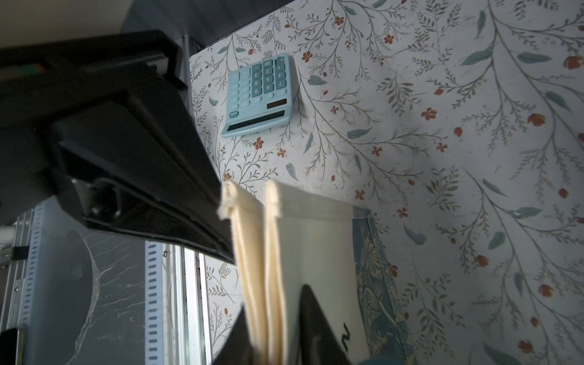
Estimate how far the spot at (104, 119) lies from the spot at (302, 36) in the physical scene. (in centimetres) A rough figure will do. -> 38 centimetres.
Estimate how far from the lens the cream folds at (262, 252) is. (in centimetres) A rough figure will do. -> 8 centimetres.
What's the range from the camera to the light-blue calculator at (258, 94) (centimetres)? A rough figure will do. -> 34 centimetres.
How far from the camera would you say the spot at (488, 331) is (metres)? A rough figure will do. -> 0.21 metres.
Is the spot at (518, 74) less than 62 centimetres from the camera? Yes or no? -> Yes.
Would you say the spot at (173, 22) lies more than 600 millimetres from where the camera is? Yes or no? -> No.
